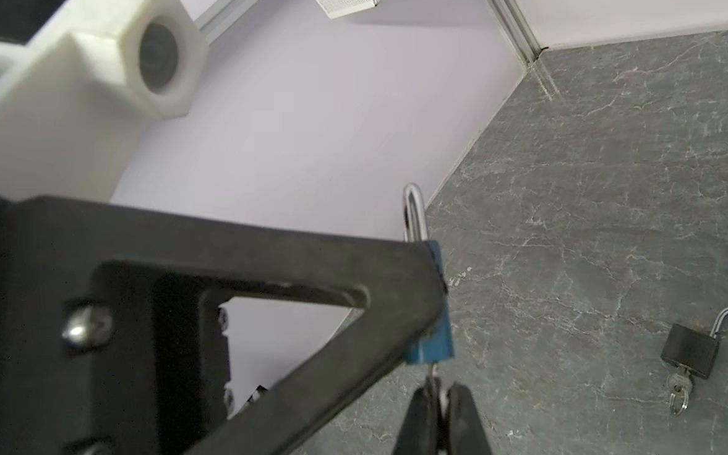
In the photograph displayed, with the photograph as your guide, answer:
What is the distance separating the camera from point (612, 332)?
350mm

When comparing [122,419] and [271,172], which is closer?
[122,419]

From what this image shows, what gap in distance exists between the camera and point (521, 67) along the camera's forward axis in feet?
2.43

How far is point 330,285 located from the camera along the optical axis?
9.0cm

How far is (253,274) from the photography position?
90 millimetres

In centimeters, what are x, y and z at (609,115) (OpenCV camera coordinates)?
(32.5, -13.8, 49.1)

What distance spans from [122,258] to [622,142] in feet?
1.70

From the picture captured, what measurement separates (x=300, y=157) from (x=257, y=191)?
7.5 centimetres

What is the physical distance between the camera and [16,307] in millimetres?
83

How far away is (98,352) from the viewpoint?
85 mm

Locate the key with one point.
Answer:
(434, 372)

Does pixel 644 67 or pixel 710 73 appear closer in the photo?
pixel 710 73

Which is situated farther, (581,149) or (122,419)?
(581,149)

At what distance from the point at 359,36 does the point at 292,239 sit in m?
0.61

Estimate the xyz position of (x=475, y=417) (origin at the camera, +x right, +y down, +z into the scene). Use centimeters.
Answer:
(2.3, 3.4, 8.4)

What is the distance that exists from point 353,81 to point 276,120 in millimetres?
129

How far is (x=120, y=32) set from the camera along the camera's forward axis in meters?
0.12

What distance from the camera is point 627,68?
0.51 metres
